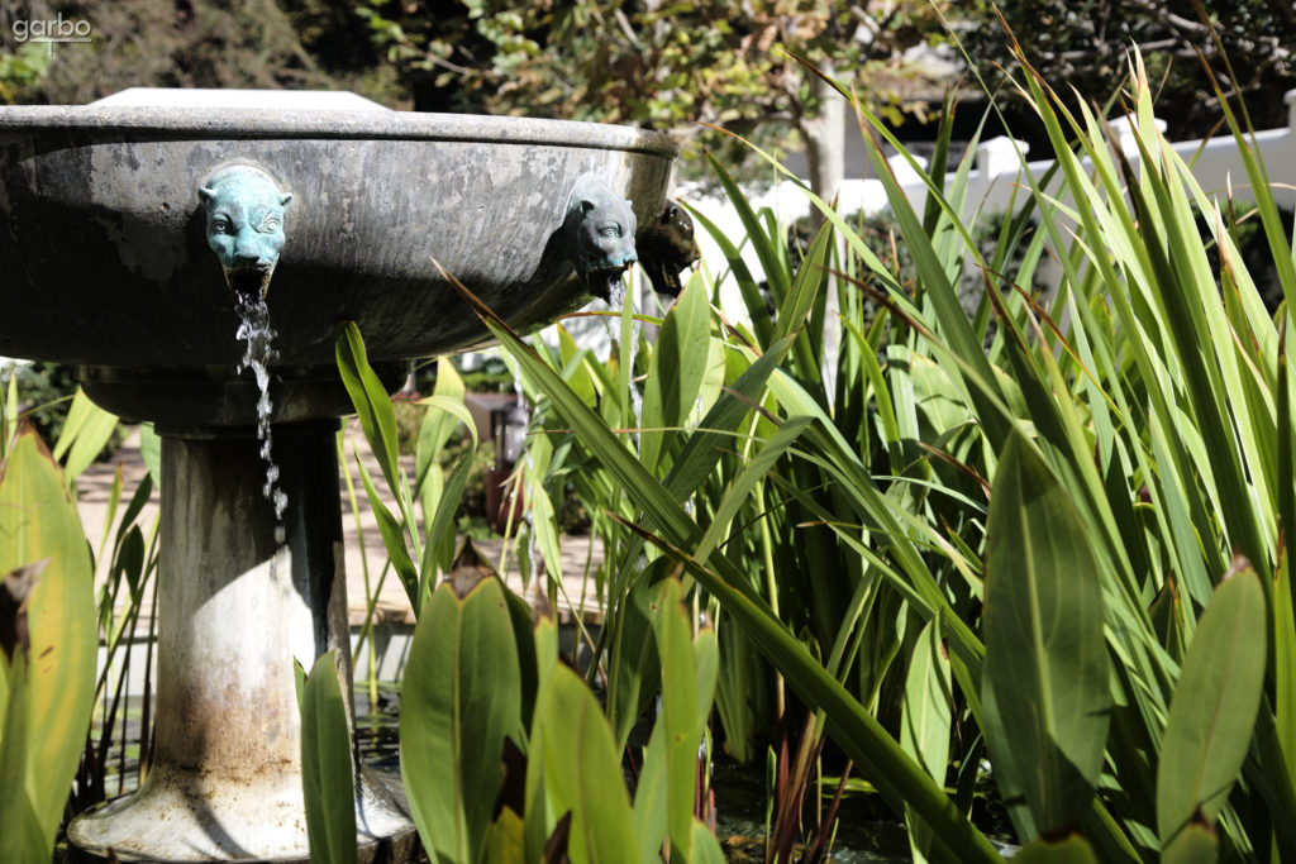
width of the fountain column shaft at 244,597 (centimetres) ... 24
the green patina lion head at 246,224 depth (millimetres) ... 1992
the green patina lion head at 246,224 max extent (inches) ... 5
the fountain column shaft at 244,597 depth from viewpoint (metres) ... 2.48
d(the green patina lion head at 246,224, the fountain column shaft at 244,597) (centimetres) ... 65
